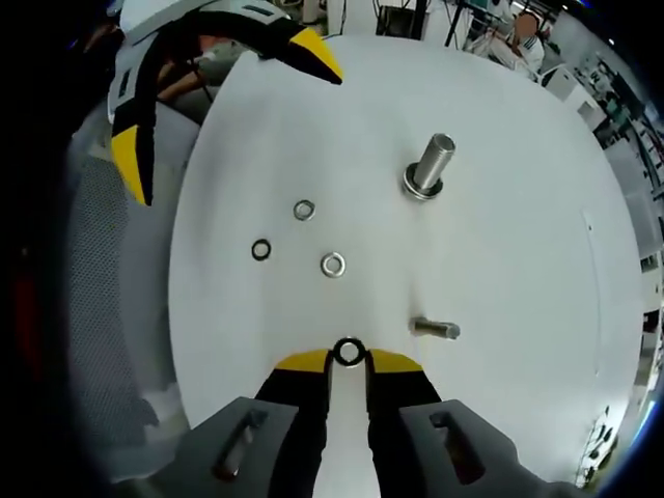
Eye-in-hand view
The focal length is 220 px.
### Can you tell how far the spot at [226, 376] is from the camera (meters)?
roughly 0.147 meters

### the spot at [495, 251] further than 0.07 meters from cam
yes

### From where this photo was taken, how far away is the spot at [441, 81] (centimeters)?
roughly 23.9 centimeters

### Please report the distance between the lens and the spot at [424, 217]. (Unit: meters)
roughly 0.178 meters

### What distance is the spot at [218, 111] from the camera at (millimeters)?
roughly 227 millimeters

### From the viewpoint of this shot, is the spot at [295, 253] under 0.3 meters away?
yes

